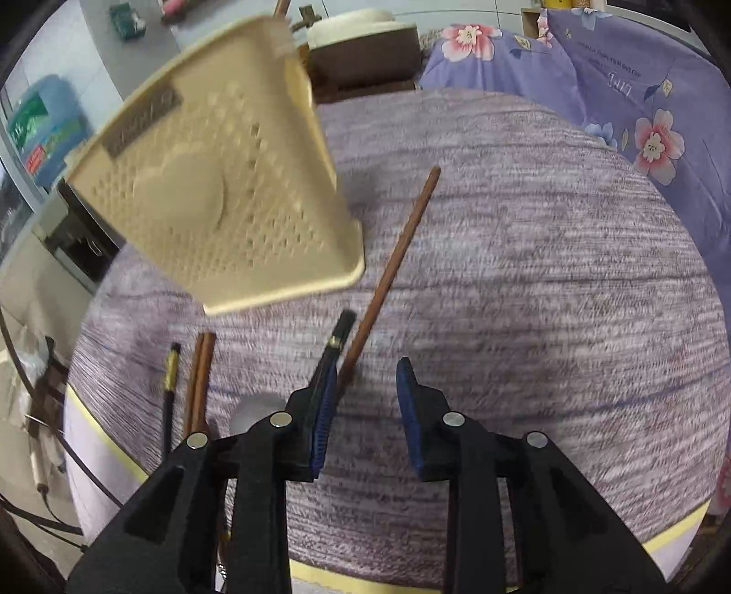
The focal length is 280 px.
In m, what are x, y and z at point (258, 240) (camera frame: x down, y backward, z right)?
(-0.030, -0.142, -0.058)

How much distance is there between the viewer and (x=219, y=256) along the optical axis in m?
0.149

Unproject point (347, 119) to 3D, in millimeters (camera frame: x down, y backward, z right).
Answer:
(-259, -357, -28)

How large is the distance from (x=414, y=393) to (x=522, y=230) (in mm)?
136

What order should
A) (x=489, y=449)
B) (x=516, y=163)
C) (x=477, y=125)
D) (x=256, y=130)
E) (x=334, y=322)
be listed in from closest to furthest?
(x=489, y=449) → (x=256, y=130) → (x=334, y=322) → (x=516, y=163) → (x=477, y=125)

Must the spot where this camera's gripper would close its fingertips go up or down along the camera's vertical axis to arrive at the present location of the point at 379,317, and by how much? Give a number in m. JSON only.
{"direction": "up", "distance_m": 0.024}

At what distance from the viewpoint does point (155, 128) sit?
77 mm

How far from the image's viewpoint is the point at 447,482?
0.329 feet

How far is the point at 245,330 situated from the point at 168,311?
112mm

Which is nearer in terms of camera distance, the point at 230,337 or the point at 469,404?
the point at 469,404

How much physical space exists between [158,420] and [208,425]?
59mm

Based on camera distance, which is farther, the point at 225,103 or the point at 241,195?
the point at 241,195

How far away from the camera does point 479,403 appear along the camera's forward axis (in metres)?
0.117

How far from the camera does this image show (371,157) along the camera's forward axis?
0.872ft

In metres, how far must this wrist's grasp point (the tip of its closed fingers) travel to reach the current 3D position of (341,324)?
0.041

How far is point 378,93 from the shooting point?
48.5 cm

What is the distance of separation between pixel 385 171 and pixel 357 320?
154 mm

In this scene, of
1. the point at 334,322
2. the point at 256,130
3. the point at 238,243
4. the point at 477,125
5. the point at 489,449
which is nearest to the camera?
the point at 489,449

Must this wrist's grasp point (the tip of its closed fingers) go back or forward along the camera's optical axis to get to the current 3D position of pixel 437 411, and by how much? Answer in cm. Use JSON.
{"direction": "back", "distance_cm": 4.2}

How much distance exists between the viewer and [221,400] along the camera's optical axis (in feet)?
0.501

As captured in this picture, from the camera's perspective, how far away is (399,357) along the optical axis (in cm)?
14.2

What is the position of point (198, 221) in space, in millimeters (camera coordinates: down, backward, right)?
(-38, -124, -87)

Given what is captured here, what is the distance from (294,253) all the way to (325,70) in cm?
56.9

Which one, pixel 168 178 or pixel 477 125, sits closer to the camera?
pixel 168 178

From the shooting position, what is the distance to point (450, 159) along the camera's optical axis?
0.231 meters

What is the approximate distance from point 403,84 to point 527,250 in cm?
53.1

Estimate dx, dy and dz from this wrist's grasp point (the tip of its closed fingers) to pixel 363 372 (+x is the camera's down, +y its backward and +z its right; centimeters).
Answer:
(0.3, -1.3, -0.2)
